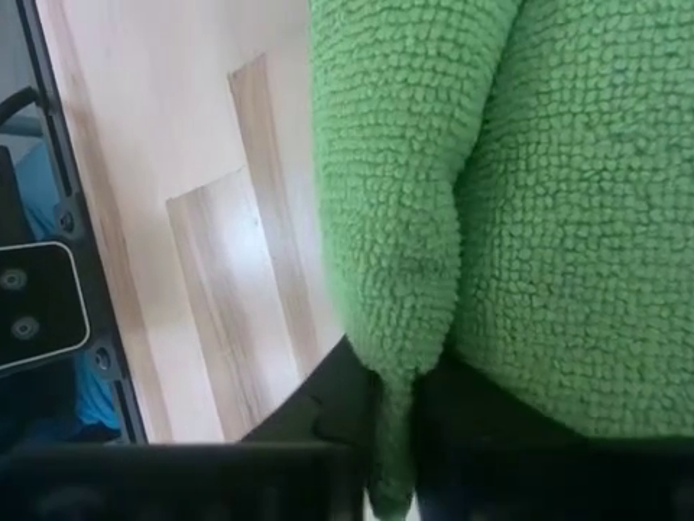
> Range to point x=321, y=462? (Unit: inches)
~1.5 in
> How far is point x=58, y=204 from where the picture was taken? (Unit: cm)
~18.2 cm
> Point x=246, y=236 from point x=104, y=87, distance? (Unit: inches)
~3.2 in
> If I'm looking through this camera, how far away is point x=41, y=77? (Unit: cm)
~17.8 cm
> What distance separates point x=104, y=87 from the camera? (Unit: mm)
~157 mm
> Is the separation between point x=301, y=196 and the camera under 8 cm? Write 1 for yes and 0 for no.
0
